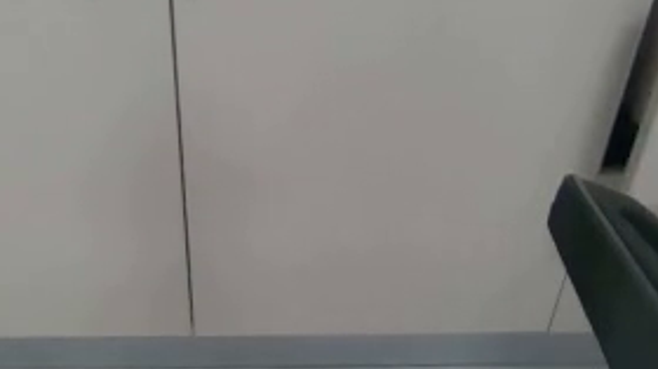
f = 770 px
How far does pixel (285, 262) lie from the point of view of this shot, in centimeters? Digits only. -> 84.1
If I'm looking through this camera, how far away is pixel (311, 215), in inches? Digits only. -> 31.7
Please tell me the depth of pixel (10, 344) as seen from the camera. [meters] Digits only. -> 0.914
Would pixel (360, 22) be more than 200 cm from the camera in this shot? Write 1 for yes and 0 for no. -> 0
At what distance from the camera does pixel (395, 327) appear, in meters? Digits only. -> 0.918
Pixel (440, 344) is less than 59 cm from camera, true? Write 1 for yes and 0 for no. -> 0
